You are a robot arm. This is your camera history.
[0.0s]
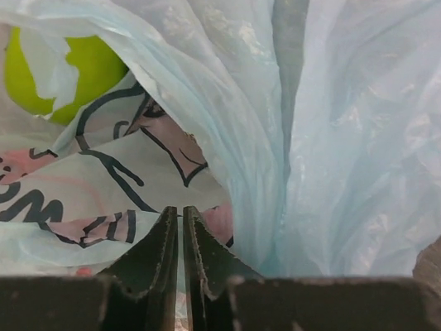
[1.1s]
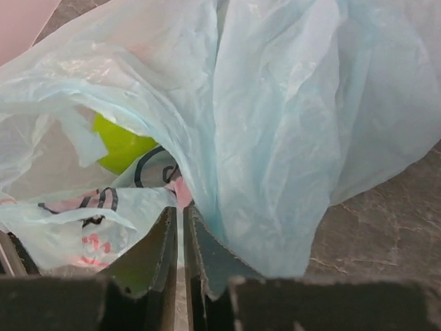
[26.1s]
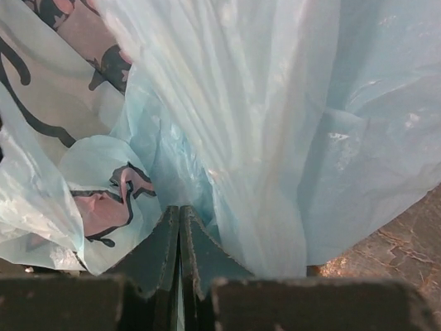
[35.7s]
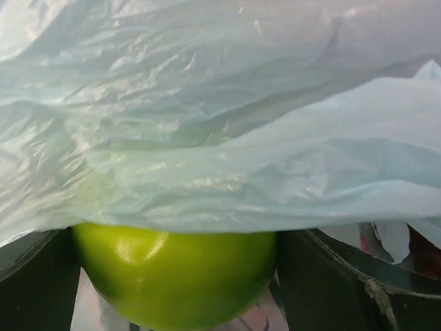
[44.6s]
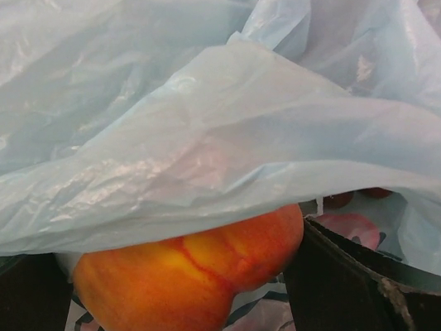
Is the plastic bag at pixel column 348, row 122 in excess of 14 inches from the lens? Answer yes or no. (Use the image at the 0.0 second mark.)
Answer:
No.
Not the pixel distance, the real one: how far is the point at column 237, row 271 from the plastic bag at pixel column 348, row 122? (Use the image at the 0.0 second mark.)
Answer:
4.1 inches.
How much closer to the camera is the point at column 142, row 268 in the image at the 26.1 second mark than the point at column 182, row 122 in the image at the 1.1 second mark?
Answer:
2.6 inches.
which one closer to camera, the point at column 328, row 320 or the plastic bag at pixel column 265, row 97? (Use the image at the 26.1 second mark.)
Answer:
The point at column 328, row 320.
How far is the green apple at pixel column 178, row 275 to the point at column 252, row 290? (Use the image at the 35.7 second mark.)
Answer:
1.1 inches.
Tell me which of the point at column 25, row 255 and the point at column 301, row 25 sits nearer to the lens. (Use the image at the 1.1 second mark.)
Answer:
The point at column 301, row 25.
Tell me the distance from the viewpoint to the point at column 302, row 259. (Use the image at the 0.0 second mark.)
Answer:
5.7 inches.
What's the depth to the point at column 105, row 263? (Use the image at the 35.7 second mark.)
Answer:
4.3 inches.
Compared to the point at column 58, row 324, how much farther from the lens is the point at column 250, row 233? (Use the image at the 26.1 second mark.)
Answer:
4.1 inches.
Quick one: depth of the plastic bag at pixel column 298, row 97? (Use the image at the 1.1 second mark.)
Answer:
5.3 inches.
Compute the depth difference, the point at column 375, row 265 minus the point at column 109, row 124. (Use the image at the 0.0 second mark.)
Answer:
-2.4 inches.
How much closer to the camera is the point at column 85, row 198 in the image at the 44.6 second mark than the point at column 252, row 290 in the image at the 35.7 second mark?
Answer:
1.8 inches.
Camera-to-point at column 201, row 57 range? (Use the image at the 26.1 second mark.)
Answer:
5.5 inches.
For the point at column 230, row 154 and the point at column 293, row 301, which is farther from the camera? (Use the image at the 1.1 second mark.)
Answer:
The point at column 230, row 154.
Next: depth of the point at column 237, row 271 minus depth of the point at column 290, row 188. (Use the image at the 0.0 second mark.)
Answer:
-2.4 inches.
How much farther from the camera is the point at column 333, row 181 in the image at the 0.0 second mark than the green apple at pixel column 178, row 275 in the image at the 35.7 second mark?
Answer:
1.8 inches.
